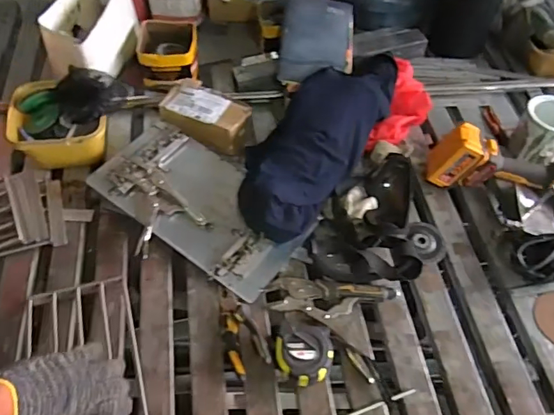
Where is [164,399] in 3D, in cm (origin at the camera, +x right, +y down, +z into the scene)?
(-16.3, 27.9, 71.6)

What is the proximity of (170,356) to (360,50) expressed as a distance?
0.761 metres

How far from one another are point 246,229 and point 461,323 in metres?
0.393

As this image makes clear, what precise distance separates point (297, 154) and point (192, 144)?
21.6 cm

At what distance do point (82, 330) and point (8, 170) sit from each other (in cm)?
39.6

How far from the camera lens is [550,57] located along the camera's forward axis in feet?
3.570

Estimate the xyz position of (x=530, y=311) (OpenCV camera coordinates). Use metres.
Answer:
(0.414, 0.170, 0.802)

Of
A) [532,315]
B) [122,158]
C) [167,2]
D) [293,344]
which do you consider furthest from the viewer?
[167,2]

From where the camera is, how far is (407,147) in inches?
39.86

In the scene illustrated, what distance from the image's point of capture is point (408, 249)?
804 mm

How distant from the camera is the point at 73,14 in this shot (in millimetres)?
1013

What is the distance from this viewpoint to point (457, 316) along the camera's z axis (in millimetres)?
804

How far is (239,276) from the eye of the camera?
0.819 metres

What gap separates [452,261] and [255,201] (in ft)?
1.178

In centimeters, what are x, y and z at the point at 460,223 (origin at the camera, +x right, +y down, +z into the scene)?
(33.5, 2.9, 89.9)

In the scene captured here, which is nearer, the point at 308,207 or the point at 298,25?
the point at 308,207

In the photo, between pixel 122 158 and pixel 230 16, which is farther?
pixel 230 16

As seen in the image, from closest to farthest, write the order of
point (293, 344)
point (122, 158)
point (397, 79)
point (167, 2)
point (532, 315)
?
point (293, 344) → point (532, 315) → point (122, 158) → point (397, 79) → point (167, 2)

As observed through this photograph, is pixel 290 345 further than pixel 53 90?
No

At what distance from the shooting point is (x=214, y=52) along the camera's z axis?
1.175 metres

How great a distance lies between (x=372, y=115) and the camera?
3.074 feet

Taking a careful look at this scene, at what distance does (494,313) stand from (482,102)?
50.2 centimetres

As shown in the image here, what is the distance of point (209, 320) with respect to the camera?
31.02 inches
